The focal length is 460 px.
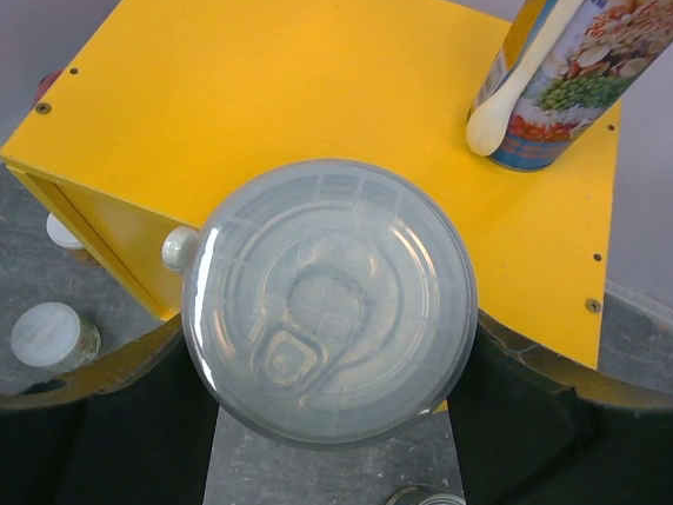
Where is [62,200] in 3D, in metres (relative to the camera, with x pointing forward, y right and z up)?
(0.299, -0.179, 0.034)

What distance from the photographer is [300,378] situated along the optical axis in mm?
99

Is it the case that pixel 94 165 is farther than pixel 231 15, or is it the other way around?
pixel 231 15

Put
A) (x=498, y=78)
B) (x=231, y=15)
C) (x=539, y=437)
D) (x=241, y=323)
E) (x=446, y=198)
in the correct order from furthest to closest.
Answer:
1. (x=231, y=15)
2. (x=446, y=198)
3. (x=498, y=78)
4. (x=241, y=323)
5. (x=539, y=437)

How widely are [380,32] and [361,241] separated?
10.33 inches

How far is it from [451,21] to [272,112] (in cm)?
15.5

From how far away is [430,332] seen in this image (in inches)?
4.04

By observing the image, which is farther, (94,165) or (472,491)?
(94,165)

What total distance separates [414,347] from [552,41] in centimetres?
17.3

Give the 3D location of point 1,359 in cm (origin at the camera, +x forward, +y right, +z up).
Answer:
(53.0, -38.9, -12.4)

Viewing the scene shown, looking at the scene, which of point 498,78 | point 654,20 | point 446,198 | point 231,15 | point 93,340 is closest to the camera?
point 654,20

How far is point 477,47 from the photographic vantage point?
0.323 meters

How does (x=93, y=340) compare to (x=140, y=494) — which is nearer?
(x=140, y=494)

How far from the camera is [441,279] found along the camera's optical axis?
0.347 feet

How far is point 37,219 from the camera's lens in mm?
601

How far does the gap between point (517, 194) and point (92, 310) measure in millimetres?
511

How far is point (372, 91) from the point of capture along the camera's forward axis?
297 mm

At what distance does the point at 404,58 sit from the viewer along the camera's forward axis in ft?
1.023

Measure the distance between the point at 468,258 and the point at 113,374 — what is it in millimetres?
79

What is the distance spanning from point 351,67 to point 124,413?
0.278 m

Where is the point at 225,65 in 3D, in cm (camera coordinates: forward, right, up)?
(29.2, -7.1, 11.9)

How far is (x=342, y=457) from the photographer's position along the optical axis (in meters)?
0.527

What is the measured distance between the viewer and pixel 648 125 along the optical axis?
439 mm
